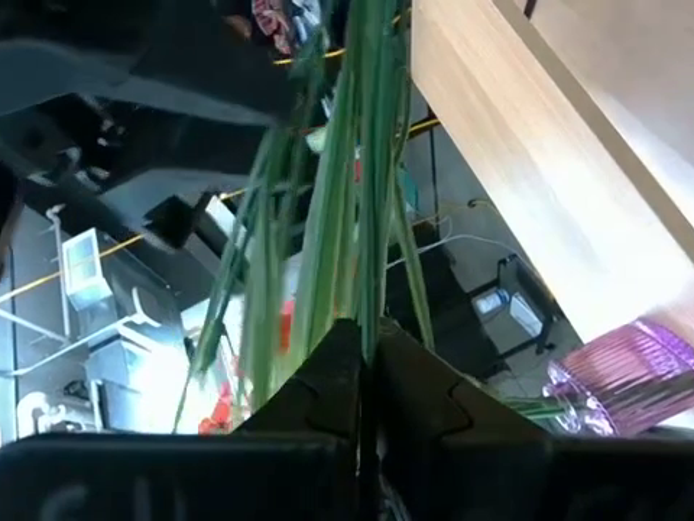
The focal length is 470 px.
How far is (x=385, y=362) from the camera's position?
84 millimetres

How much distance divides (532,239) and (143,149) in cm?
36.7

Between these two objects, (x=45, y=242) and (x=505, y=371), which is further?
(x=505, y=371)

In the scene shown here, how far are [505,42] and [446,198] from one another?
402.2cm

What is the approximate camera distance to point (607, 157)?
0.917 ft

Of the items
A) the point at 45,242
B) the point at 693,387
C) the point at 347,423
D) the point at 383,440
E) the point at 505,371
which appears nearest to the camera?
the point at 347,423

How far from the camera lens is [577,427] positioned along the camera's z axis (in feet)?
1.02

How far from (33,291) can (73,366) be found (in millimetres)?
573

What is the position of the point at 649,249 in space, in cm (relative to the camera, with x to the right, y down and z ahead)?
(17.8, -0.6, 28.5)

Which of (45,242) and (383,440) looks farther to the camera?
(45,242)

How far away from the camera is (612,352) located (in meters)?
0.31

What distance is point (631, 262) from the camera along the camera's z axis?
1.012 feet

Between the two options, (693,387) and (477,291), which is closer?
(693,387)

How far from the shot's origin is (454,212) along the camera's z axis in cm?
419.9

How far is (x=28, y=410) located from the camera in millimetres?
2518

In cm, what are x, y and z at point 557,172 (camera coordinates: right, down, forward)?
(14.8, -6.2, 33.9)

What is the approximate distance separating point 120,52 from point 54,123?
0.206ft

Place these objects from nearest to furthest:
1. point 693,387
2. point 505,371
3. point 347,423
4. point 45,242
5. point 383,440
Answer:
point 347,423
point 383,440
point 693,387
point 45,242
point 505,371

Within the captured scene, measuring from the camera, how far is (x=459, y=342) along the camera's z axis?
375.4cm

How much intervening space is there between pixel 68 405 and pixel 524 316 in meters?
3.09

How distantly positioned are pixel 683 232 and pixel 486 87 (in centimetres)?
18.1

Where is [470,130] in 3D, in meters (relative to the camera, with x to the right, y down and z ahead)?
(0.114, -0.120, 0.444)

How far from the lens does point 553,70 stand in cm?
29.5
